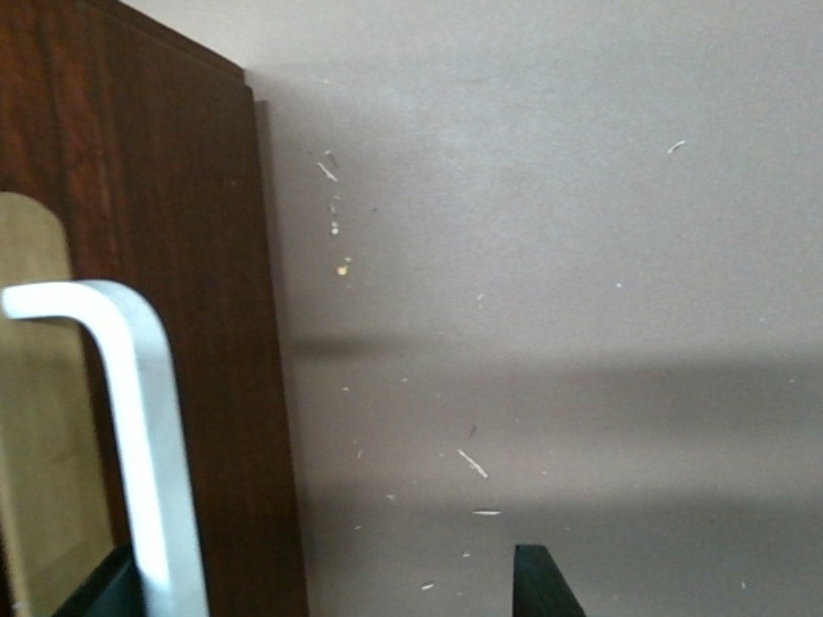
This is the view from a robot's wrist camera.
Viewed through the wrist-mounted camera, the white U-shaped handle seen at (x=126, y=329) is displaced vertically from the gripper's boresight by 6.5 cm up.
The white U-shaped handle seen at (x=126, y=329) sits 12.9 cm from the camera.
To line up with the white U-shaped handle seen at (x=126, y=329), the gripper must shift left.
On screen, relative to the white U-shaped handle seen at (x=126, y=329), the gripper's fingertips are lower.
